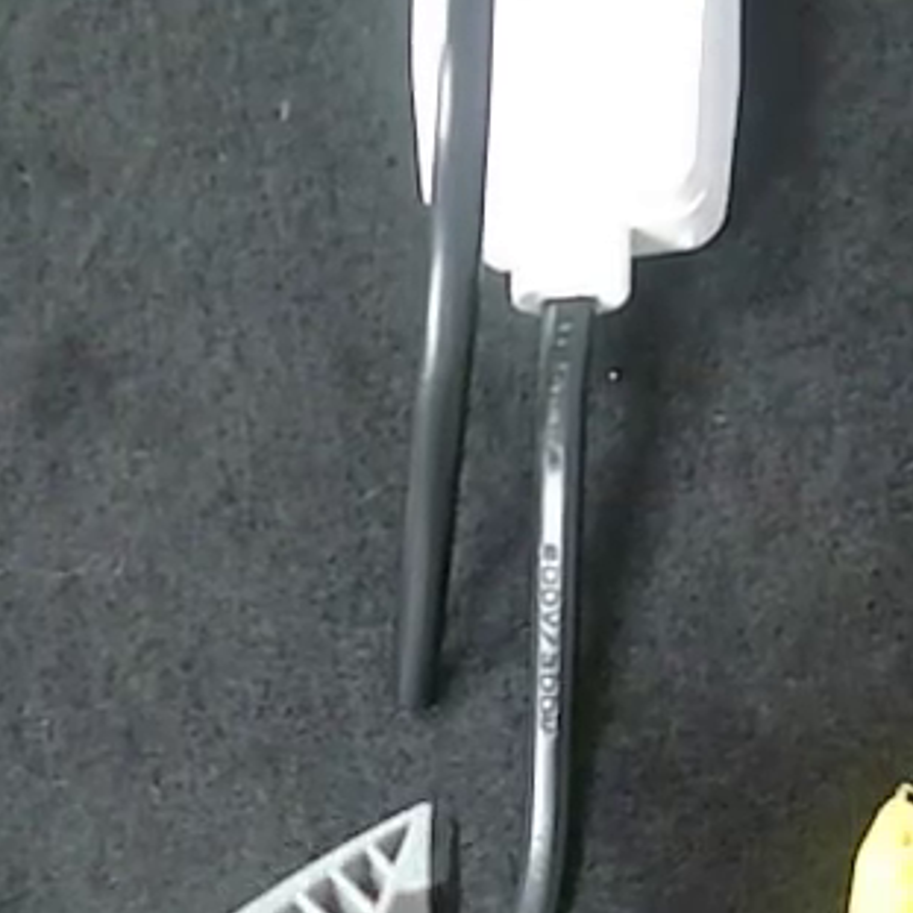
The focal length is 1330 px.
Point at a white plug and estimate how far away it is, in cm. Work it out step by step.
Location: (612, 39)
Edges: (492, 129), (736, 131)
Apparent size = √((736 − 492)² + (131 − 129)²) = 244 px
Actual size ≈ 2.5 cm
Depth = focal length × actual size / apparent size = 1330 × 2.5 / 244 = 13.6 cm
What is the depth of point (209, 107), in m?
0.163
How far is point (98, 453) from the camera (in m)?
0.165
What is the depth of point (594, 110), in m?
0.127
